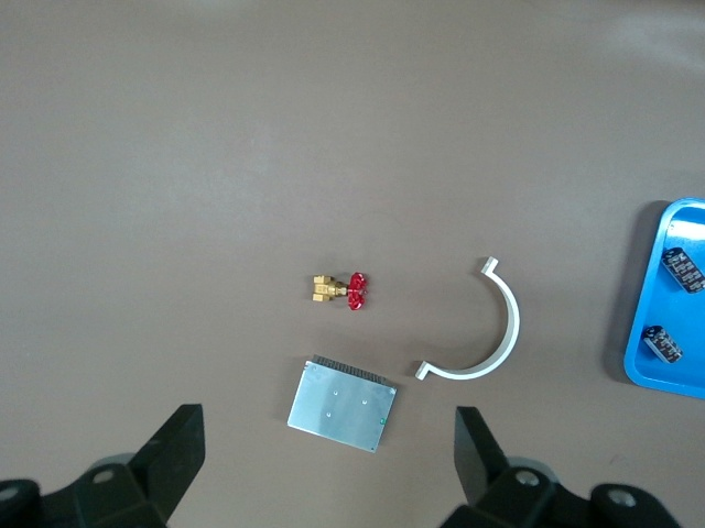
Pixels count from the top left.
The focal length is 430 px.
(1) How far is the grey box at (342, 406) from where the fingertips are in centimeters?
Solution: 44.3 centimeters
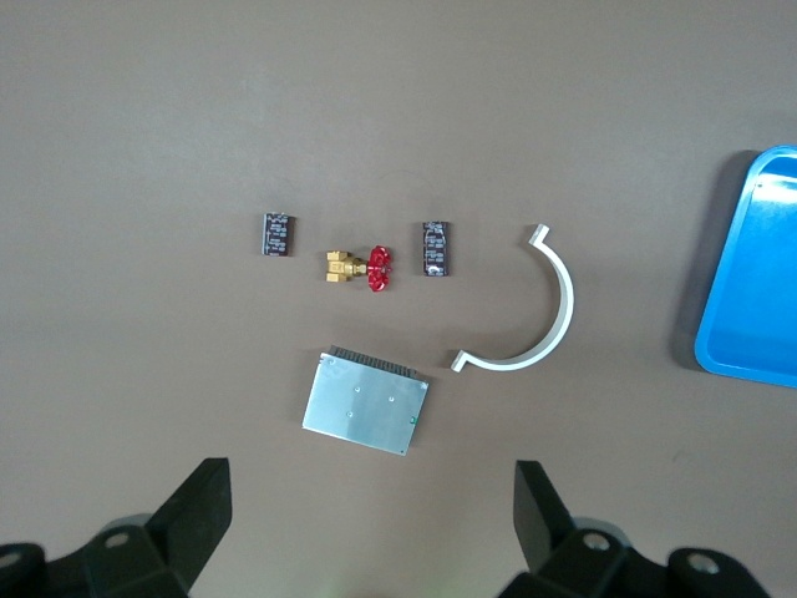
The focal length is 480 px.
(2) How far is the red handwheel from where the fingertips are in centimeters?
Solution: 38.8 centimeters
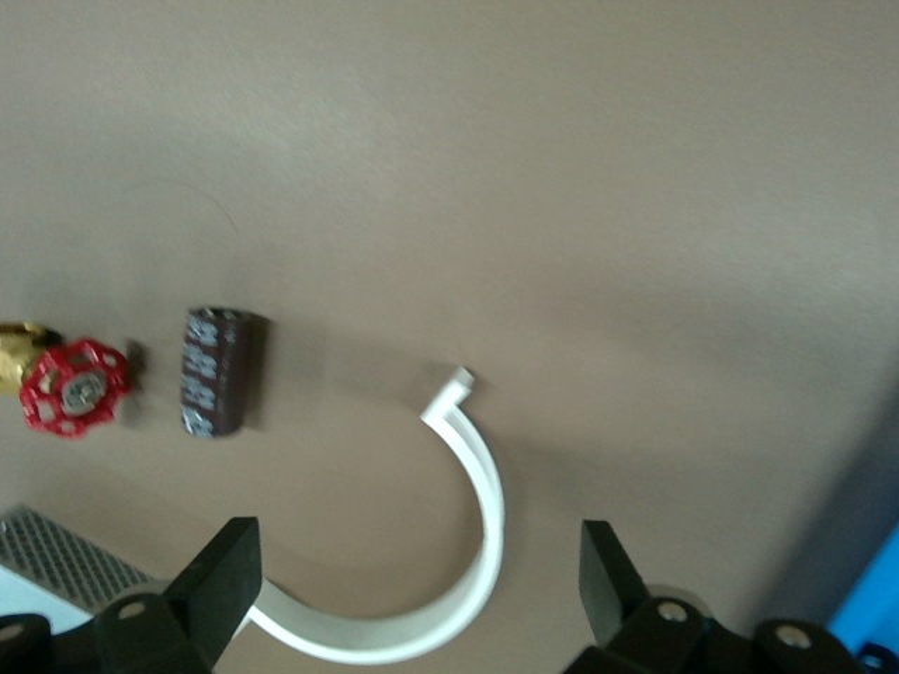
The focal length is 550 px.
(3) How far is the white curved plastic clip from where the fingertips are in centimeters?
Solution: 17.8 centimeters
